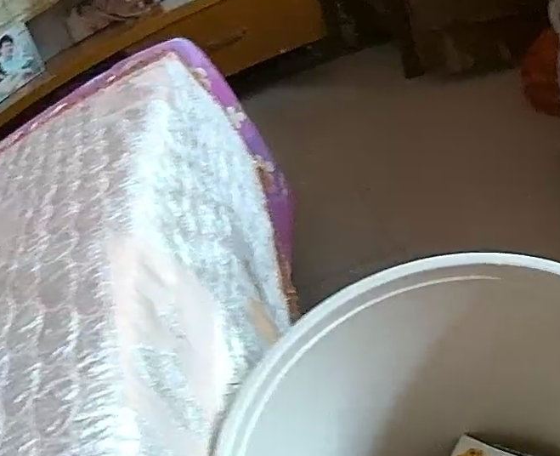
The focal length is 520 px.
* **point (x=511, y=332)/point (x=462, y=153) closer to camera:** point (x=511, y=332)
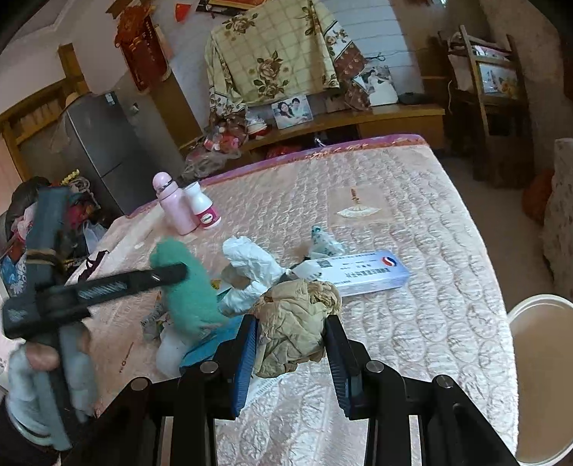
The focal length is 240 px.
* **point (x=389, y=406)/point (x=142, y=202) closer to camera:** point (x=389, y=406)
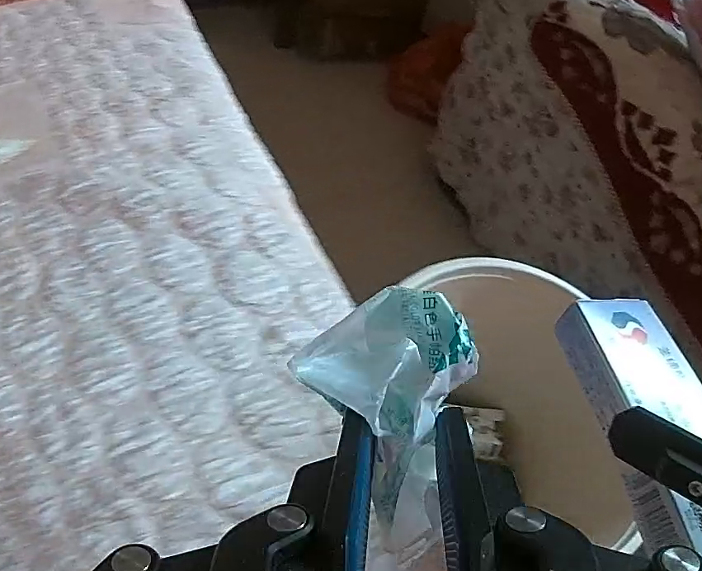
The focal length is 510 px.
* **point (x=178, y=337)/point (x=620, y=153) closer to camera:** point (x=178, y=337)
